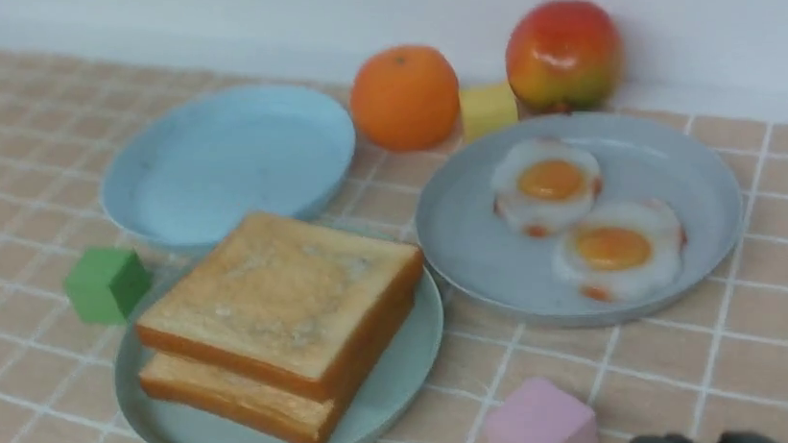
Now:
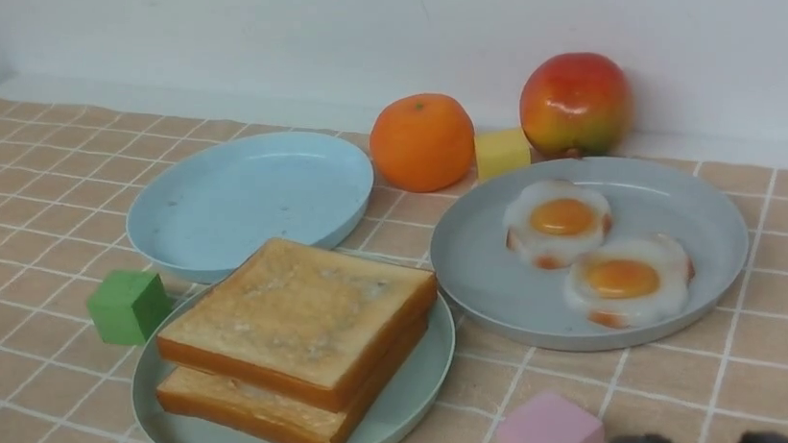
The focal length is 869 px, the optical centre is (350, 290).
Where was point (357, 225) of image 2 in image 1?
[340, 189]
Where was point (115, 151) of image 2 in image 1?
[85, 105]
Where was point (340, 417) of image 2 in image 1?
[327, 406]
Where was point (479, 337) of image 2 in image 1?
[468, 313]
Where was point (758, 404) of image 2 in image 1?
[752, 383]
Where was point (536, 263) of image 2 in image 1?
[524, 231]
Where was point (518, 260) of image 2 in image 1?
[506, 228]
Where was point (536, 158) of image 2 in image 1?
[523, 113]
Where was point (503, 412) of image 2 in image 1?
[493, 395]
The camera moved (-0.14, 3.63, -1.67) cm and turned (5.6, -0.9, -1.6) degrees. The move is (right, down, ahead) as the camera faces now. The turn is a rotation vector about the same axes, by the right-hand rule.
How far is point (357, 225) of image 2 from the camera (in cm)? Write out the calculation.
Match in image 1: (340, 189)
Lens distortion: small
Corrected for the turn = (340, 189) rotated by (-5.6, 0.9, 1.6) degrees = (355, 274)
Parallax in y = 274 − 225 = 49 px
Pixels from centre = 274 − 290 = -16 px
Depth = (focal length × move down − pixels from centre × move ahead) / parallax = (869 × 3.63 − (-16) × (-1.67)) / 49 = (3154.47 − 26.72) / 49 = 3127.75 / 49 = 63.8 cm
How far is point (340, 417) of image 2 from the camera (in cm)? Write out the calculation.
Match in image 1: (327, 406)
Lens distortion: small
Corrected for the turn = (327, 406) rotated by (-5.6, 0.9, 1.6) degrees = (336, 493)
Parallax in y = 493 − 417 = 76 px
Pixels from centre = 493 − 290 = 203 px
Depth = (focal length × move down − pixels from centre × move ahead) / parallax = (869 × 3.63 − 203 × (-1.67)) / 76 = (3154.47 − (-339.01)) / 76 = 3493.48 / 76 = 46.0 cm
